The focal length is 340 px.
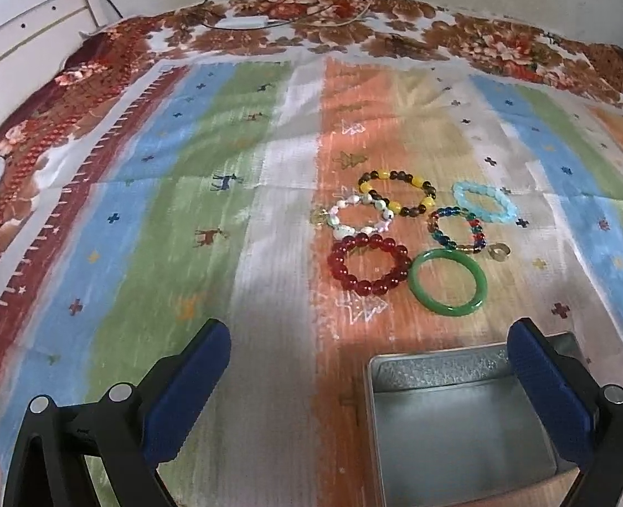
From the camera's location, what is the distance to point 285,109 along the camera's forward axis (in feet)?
1.600

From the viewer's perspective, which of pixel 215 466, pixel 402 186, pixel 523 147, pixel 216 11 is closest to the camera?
pixel 215 466

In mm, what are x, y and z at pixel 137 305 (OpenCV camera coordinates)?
(-156, 48, 273)

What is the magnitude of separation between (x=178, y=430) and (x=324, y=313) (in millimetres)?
199

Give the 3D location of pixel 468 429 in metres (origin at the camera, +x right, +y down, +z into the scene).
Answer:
(0.104, 0.127, 0.198)

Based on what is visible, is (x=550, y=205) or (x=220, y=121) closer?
(x=550, y=205)

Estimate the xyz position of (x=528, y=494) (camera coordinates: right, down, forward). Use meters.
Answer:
(0.139, 0.175, 0.157)

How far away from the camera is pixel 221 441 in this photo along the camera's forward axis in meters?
0.202

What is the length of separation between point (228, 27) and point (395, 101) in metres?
0.567

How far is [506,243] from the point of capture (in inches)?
12.34

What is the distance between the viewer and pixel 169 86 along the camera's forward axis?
22.24 inches

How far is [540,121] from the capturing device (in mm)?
499

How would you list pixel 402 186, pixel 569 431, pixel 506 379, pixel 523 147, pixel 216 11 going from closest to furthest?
pixel 569 431 → pixel 506 379 → pixel 402 186 → pixel 523 147 → pixel 216 11

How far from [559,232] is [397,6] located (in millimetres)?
824

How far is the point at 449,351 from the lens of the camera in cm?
18.2

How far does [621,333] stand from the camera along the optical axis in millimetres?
226

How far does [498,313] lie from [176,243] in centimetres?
30.8

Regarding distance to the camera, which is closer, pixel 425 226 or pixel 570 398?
pixel 570 398

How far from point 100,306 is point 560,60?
119.5 cm

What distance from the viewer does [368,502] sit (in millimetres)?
174

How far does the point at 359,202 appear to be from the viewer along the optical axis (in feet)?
1.172

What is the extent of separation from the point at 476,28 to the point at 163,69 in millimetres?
849

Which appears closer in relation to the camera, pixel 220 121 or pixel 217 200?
pixel 217 200
